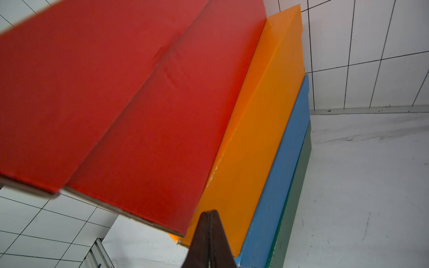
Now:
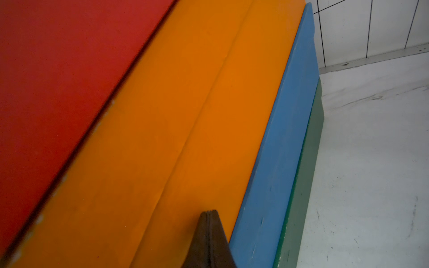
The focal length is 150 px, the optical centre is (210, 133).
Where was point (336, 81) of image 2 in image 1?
[321, 122]
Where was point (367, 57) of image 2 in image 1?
[344, 108]
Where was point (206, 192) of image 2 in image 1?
[251, 178]
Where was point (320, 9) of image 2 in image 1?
[313, 71]
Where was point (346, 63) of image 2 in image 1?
[330, 110]
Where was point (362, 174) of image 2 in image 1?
[336, 194]
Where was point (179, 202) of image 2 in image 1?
[243, 178]
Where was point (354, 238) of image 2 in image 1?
[327, 240]
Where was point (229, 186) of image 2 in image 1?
[259, 179]
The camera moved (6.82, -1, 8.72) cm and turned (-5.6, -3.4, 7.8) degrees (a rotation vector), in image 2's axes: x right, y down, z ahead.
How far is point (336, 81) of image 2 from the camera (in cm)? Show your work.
In image 1: (321, 122)
Lens distortion: small
Without the rotation = (321, 122) rotated by (5.6, 3.4, -7.8) degrees = (334, 90)
Disparity in y = 90 − 81 = 9 px, too small to triangulate
Depth ≈ 37.1 cm
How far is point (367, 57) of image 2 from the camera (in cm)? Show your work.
In image 1: (344, 108)
Lens distortion: small, but non-square pixels can throw off triangulation
Depth ≈ 36.2 cm
